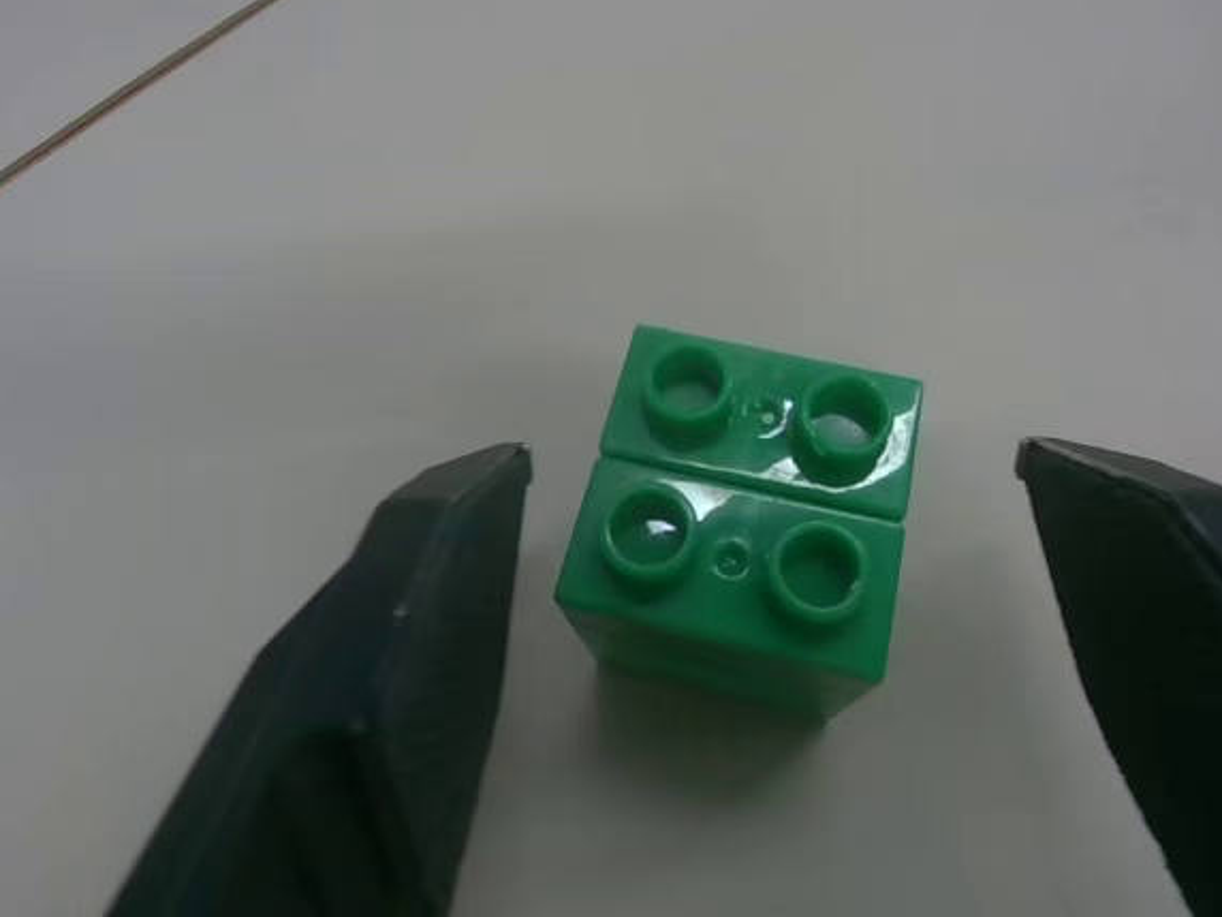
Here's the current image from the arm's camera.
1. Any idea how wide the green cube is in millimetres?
32 millimeters
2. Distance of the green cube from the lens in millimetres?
85 millimeters
